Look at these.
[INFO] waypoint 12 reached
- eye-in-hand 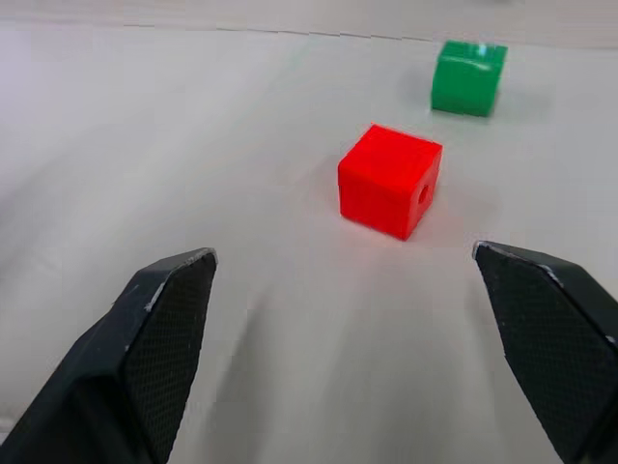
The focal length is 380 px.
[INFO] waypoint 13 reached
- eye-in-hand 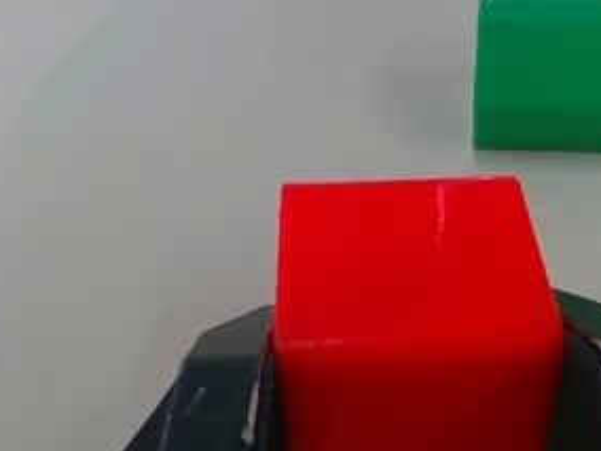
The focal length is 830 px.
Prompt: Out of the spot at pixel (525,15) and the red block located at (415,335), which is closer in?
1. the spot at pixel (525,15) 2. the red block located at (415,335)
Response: 2

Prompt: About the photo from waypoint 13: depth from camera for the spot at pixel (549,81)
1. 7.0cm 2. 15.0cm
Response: 2

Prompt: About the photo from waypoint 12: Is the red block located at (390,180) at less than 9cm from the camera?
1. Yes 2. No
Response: 2

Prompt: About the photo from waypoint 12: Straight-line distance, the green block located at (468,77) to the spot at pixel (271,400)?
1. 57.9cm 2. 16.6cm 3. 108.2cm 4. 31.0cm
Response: 2

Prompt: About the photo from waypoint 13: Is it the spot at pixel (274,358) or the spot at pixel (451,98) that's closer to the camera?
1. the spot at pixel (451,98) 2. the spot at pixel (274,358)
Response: 2

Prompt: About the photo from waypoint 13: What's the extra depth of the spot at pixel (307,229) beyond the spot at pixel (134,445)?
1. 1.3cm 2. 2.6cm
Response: 2

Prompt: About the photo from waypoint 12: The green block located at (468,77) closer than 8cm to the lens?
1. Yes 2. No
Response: 2

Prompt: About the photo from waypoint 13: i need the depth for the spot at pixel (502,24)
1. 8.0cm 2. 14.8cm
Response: 2

